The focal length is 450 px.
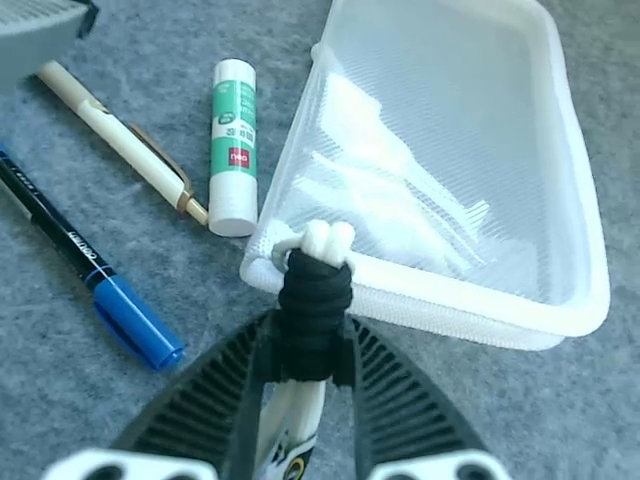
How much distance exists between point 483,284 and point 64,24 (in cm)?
17.3

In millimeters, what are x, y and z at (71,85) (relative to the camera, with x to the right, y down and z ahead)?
(-115, -69, 200)

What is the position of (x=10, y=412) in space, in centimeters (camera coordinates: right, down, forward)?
(-11.1, 5.9, 15.5)

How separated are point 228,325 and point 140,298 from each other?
0.113ft

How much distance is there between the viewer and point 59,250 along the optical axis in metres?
0.173

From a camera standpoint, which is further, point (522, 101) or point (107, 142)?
point (522, 101)

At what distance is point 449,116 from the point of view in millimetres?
232

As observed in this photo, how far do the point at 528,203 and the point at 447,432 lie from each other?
16.3cm

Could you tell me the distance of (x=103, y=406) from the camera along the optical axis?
0.525 ft

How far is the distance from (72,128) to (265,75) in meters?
0.092

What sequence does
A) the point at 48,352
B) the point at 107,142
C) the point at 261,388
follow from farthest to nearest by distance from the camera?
1. the point at 107,142
2. the point at 48,352
3. the point at 261,388

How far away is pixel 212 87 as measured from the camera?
0.722 ft

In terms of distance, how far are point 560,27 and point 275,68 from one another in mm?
184

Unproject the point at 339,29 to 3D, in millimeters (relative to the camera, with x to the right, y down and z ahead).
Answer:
(4, -114, 244)

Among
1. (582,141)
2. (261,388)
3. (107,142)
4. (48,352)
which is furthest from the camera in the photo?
(582,141)

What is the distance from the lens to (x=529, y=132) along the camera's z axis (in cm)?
23.7

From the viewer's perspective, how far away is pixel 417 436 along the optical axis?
3.22 inches

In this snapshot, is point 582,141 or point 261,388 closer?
point 261,388

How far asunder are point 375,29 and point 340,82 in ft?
0.161

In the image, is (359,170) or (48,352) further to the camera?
(359,170)

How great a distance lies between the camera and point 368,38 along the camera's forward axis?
0.807 feet

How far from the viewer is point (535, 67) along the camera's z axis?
259mm

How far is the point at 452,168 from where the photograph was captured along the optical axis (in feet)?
0.715
